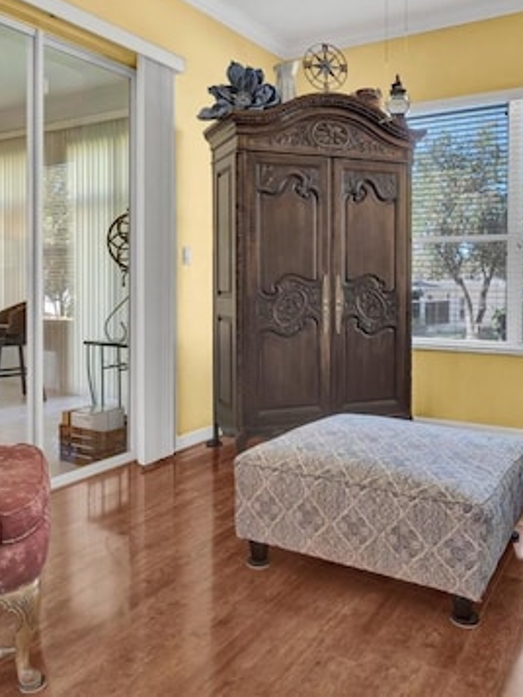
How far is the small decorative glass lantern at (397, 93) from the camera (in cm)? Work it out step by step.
Endpoints: (399, 74), (393, 116)
Real span ~ 22.4 cm
Span in the image = sqrt((399 - 393)**2 + (116 - 74)**2) = 42 px
Focal length ~ 620 px
Depth = focal length * real span / span in the image = 620 * 22.4 / 42 = 330.7 cm
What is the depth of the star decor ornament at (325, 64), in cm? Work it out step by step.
Endpoints: (325, 42), (325, 92)
Real span ~ 32.1 cm
Span in the image = 92 - 42 = 50 px
Depth = focal length * real span / span in the image = 620 * 32.1 / 50 = 398.0 cm
